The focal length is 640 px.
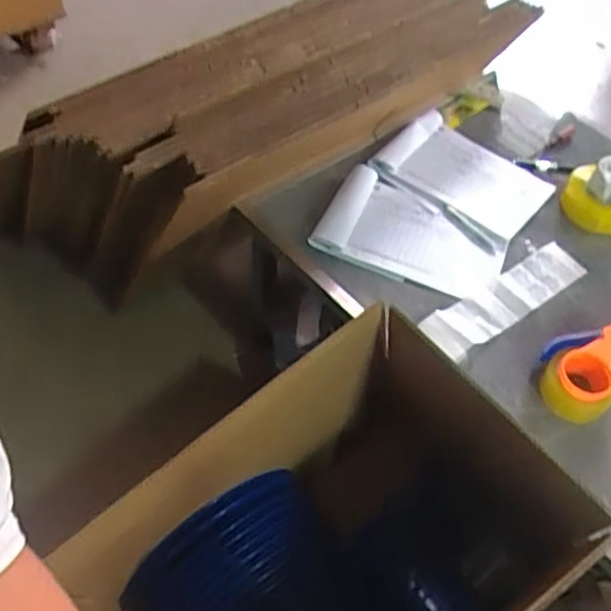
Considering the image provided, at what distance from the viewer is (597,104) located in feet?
8.441

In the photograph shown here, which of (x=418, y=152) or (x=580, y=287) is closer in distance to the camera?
(x=580, y=287)

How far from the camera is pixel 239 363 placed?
146.9cm

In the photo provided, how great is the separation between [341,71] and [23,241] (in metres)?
0.744

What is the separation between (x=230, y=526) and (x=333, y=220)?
589 millimetres

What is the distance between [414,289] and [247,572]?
0.522 metres

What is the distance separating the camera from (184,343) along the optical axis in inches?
57.71

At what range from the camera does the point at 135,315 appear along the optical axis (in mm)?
1435

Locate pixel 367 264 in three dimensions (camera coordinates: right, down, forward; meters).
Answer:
(0.107, -0.071, 1.112)

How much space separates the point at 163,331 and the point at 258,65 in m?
0.617

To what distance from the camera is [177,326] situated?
4.703 feet

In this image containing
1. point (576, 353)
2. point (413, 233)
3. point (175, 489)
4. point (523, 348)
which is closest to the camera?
point (175, 489)

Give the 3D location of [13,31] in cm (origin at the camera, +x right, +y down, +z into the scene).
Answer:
(-70.8, -66.5, 155.6)

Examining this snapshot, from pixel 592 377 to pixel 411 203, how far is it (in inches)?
18.03

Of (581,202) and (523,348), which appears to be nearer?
(523,348)

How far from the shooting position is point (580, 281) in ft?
3.715

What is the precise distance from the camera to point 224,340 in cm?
143.9

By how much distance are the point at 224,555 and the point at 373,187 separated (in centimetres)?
70.5

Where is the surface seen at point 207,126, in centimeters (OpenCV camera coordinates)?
(-15.6, -28.4, 101.8)

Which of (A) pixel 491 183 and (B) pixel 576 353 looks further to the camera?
(A) pixel 491 183

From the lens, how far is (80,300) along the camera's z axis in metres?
1.431

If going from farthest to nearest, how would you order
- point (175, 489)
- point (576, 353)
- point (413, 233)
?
point (413, 233) > point (576, 353) > point (175, 489)

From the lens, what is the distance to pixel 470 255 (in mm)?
1166
